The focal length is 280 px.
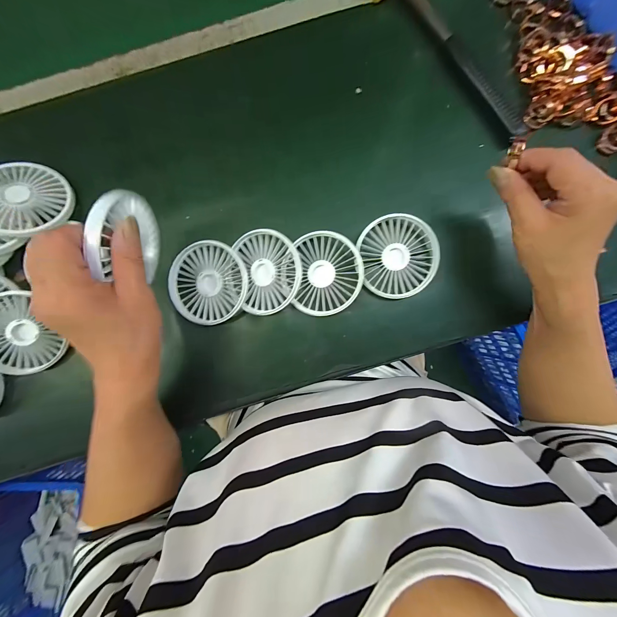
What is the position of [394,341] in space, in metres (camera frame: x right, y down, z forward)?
(0.098, 0.037, 0.314)

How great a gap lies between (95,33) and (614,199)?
0.915 meters

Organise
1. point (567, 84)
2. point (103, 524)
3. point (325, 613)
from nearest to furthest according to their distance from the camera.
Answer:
point (325, 613) → point (103, 524) → point (567, 84)

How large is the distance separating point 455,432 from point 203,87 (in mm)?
436

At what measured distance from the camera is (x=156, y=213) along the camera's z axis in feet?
1.010

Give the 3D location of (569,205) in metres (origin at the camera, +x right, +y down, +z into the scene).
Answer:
(0.197, -0.077, 0.208)

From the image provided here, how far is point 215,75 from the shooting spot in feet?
1.058

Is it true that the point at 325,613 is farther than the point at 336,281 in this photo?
No

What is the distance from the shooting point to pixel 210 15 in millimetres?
734

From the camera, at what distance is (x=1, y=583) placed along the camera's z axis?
2.609 ft

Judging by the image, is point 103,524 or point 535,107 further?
point 535,107

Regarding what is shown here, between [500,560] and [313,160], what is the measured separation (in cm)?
36.2

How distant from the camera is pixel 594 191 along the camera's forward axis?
0.197 m

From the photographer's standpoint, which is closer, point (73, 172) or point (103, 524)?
point (103, 524)

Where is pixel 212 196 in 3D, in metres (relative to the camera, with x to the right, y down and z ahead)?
(-0.112, -0.130, 0.320)

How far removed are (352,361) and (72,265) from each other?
25.8 cm

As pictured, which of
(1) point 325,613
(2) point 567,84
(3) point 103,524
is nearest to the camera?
(1) point 325,613

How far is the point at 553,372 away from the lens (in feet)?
0.888

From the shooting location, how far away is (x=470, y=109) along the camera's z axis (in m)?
0.304

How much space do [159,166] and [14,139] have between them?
6.75 inches

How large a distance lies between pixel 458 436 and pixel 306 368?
0.159 m

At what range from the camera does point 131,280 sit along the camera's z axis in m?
0.202

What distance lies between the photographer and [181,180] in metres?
0.317
